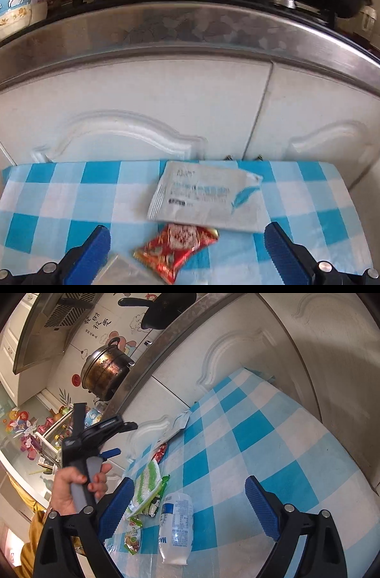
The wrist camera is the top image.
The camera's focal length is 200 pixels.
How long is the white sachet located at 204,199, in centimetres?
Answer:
13.3 cm.
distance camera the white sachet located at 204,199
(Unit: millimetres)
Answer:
227 mm.
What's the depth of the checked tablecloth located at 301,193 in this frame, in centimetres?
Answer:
26.1 cm.
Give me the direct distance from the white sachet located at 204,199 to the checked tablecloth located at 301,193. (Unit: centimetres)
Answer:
15.9 cm.
